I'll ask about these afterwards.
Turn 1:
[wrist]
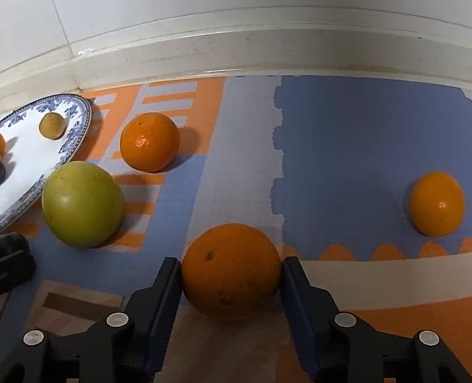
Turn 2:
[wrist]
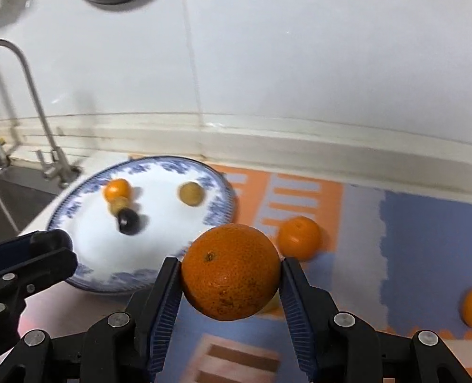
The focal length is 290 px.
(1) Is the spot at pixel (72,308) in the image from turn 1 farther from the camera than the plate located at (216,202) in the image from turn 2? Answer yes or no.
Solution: No.
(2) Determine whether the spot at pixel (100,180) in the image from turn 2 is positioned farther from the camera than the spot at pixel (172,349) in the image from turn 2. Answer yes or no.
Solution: Yes.
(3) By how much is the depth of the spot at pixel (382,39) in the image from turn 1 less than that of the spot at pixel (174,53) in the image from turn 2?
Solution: 4.2 inches.
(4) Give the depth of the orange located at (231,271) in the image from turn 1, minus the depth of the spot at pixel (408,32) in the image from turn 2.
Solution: -5.2 inches.
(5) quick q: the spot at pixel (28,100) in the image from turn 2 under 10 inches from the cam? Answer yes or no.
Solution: No.
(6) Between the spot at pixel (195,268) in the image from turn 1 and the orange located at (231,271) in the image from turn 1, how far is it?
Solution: 0.6 inches.
